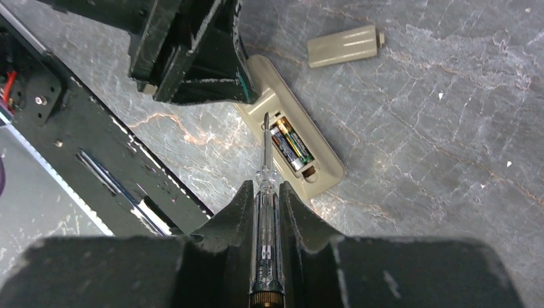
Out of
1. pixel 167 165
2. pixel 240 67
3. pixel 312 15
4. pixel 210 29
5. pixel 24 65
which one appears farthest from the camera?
pixel 24 65

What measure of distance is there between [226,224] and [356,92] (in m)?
0.186

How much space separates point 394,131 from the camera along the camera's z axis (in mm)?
230

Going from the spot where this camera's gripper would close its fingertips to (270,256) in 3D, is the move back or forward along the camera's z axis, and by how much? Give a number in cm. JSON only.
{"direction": "back", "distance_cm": 5.1}

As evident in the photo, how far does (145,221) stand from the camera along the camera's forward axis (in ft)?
1.049

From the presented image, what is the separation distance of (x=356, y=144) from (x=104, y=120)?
0.916 ft

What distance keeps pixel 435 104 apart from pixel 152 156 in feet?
0.918

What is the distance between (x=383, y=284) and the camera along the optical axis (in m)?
0.031

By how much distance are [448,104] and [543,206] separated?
0.103 m

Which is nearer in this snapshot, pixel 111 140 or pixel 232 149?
pixel 232 149

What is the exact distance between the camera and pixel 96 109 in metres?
0.319

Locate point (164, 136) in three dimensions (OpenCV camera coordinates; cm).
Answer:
(-11.4, -2.0, 29.8)

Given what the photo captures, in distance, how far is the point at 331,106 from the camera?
9.53 inches

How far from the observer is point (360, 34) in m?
0.219

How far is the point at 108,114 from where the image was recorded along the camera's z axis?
0.316 meters

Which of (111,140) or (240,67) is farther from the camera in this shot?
(111,140)

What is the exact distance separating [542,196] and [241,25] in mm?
280

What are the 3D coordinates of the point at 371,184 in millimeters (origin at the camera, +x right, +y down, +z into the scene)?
(88, 26, 242)

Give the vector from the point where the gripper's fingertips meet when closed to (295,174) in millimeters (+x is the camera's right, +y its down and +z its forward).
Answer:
(23, 0, 91)

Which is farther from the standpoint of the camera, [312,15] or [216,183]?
[216,183]

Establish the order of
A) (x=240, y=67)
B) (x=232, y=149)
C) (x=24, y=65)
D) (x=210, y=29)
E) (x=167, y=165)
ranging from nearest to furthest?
(x=210, y=29) → (x=240, y=67) → (x=232, y=149) → (x=167, y=165) → (x=24, y=65)

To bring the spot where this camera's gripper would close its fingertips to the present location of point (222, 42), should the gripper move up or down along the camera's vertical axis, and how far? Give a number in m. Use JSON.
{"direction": "up", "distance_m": 0.085}

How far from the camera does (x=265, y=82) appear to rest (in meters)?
0.236

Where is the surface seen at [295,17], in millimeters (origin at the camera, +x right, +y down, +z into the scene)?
(22, -119, 239)

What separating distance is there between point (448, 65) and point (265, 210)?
190 millimetres

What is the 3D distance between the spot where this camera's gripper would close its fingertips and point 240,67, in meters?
0.092

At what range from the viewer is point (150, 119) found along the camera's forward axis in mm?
300
